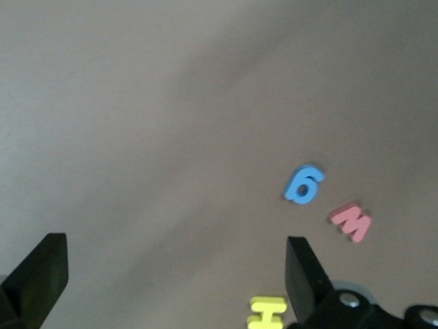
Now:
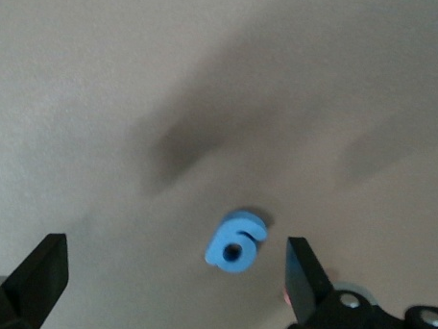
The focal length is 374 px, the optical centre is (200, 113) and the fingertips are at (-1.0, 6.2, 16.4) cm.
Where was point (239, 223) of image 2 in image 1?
[307, 171]
